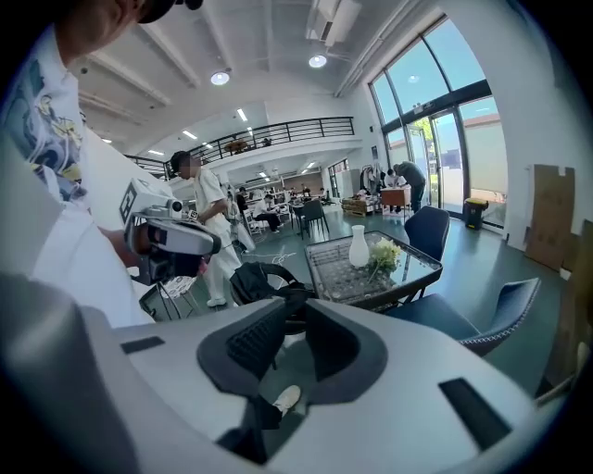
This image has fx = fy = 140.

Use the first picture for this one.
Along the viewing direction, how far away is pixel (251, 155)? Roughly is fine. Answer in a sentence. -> In camera coordinates, pixel (251, 155) has a depth of 4.5 m.
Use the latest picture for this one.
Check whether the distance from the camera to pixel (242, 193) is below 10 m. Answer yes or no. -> Yes.
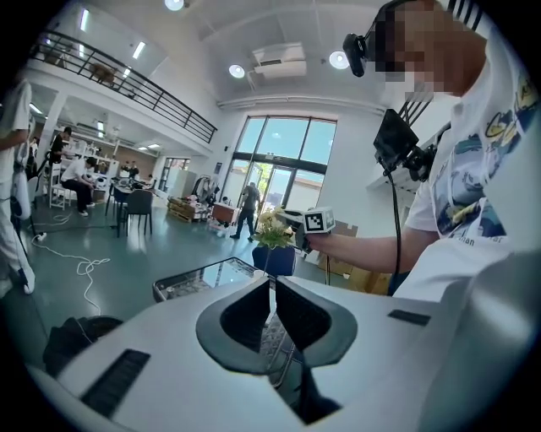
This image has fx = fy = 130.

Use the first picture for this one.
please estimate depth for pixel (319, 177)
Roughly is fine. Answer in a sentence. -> The camera is separated from pixel (319, 177) by 6.2 m.
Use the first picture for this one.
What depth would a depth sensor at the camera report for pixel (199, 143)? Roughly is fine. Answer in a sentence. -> The scene depth at pixel (199, 143) is 4.4 m.
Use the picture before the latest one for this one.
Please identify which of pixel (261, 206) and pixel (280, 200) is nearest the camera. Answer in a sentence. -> The nearer to the camera, of pixel (261, 206) and pixel (280, 200), is pixel (261, 206).
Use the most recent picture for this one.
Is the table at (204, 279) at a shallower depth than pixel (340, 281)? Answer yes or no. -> Yes.
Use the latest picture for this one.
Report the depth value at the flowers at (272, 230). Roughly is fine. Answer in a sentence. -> The image puts the flowers at (272, 230) at a depth of 0.5 m.
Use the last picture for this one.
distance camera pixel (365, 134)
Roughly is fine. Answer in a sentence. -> The scene depth at pixel (365, 134) is 3.0 m.
